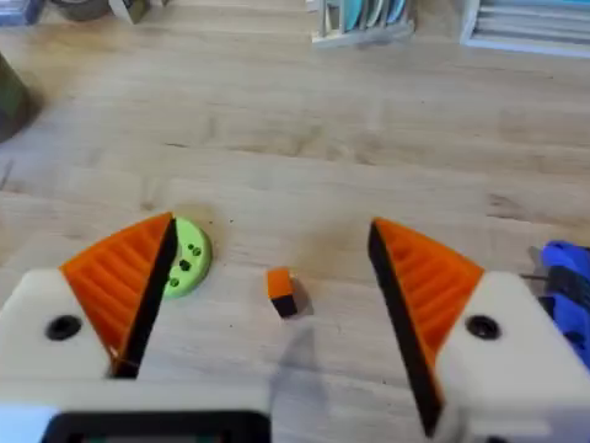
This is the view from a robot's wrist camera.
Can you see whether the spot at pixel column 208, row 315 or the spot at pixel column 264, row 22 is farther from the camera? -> spot at pixel column 264, row 22
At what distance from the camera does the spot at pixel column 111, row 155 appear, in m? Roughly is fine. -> 0.54
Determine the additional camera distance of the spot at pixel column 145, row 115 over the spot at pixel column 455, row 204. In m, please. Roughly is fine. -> 0.08
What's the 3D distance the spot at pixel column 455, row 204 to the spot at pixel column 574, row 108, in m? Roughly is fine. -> 0.18
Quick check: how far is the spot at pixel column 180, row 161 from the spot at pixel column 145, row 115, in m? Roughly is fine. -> 0.09
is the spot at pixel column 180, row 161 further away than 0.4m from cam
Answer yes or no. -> yes
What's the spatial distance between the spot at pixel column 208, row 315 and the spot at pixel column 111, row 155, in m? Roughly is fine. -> 0.24
